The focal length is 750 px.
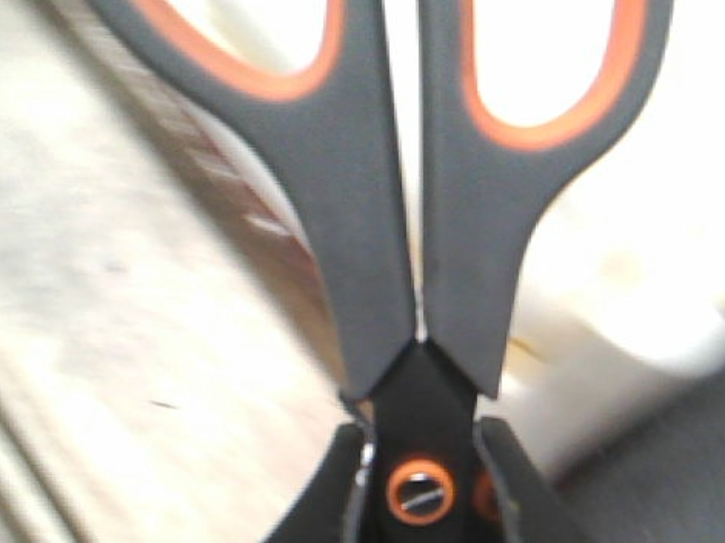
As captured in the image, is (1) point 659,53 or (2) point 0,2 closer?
(1) point 659,53

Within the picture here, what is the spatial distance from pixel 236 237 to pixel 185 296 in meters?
0.033

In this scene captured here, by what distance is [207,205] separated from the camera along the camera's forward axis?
1.027 feet

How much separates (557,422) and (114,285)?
0.554 ft

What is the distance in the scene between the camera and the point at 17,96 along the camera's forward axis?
326 millimetres

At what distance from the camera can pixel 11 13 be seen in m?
0.346

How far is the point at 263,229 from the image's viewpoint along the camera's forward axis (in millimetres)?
311

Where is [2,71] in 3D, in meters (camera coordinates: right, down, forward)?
(-0.150, -0.084, 0.331)

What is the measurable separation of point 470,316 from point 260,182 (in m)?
0.220

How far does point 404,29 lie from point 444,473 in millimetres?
87

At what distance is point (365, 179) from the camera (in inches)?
3.58

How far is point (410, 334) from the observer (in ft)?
0.317

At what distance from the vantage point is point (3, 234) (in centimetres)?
29.2

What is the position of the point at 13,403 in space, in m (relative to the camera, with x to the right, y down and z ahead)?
(-0.116, 0.044, 0.262)

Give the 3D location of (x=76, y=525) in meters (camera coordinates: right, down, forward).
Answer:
(-0.091, 0.081, 0.250)

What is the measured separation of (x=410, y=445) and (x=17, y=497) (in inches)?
7.66

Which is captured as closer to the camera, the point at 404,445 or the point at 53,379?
the point at 404,445

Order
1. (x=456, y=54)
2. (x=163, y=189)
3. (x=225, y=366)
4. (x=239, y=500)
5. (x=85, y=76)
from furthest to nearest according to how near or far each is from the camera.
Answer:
(x=85, y=76), (x=163, y=189), (x=225, y=366), (x=239, y=500), (x=456, y=54)

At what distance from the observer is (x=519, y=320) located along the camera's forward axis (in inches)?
8.07

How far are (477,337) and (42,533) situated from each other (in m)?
0.201

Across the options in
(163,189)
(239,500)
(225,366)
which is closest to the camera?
(239,500)

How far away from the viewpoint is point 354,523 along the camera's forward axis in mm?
81

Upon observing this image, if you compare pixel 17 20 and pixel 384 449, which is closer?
pixel 384 449
